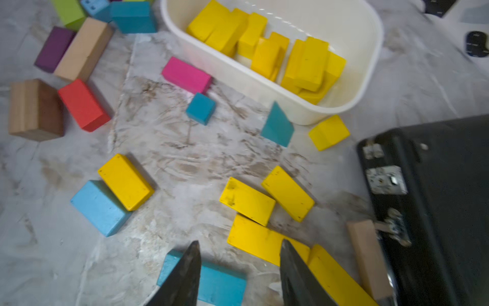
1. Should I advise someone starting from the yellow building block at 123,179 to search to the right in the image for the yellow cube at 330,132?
yes
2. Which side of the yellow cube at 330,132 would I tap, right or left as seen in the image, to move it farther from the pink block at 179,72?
left
